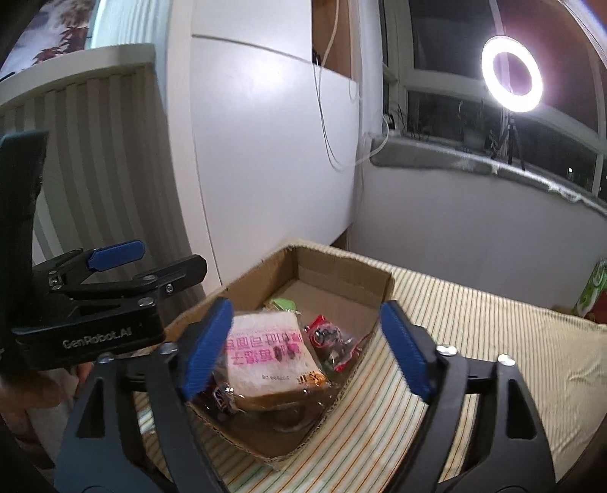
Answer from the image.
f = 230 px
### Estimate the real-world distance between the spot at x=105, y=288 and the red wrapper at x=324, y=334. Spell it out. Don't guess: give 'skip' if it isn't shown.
Twenty-two centimetres

